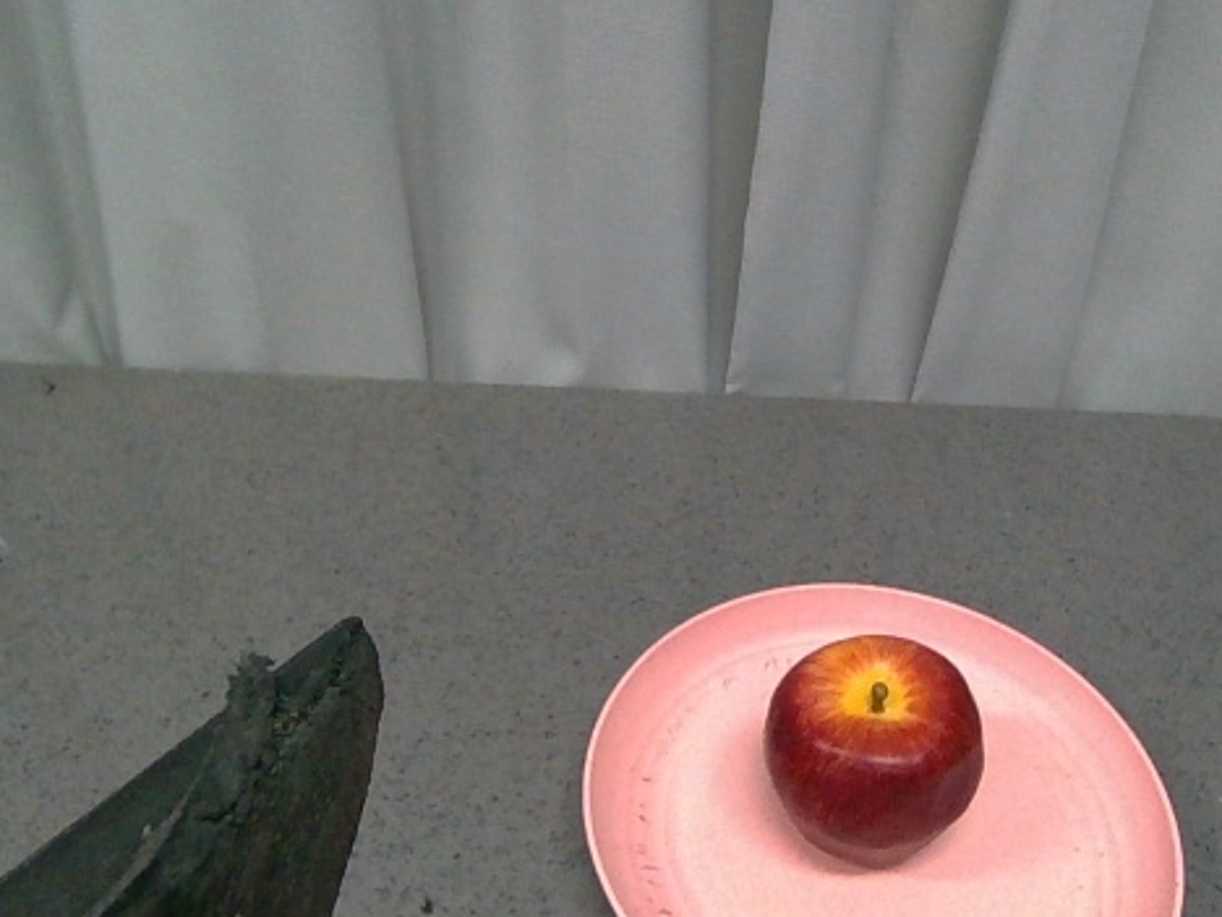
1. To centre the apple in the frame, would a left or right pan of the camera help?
Right
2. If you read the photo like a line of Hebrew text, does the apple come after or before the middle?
Before
